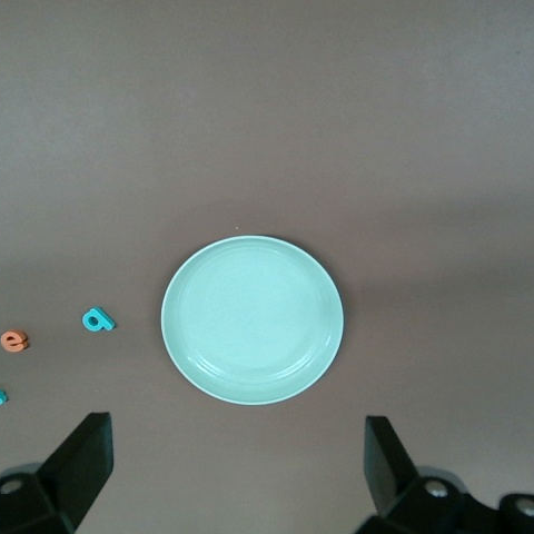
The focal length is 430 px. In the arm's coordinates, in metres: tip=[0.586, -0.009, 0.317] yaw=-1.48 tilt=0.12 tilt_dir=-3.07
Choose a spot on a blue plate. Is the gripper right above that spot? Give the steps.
Blue plate: at (251, 308)
Spot straight below the gripper: (258, 255)
Gap right in the image ~ -0.009 m
Gap up in the image ~ -0.061 m
Image right, in the arm's axes = (cos(yaw), sin(yaw)) = (cos(-1.48), sin(-1.48)) = (0.091, -0.996)
Image up, in the arm's axes = (-sin(yaw), cos(yaw)) = (0.996, 0.091)
Move = gap right * image right + gap up * image up = -0.009 * (0.091, -0.996) + (-0.061) * (0.996, 0.091) = (-0.062, 0.003) m
Goal = tip + move = (0.586, -0.009) + (-0.062, 0.003) = (0.524, -0.006) m
Distance to move = sqrt((-0.062)**2 + 0.003**2) = 0.062 m
Lined up (within 0.02 m)? 0.062 >= 0.02, so no
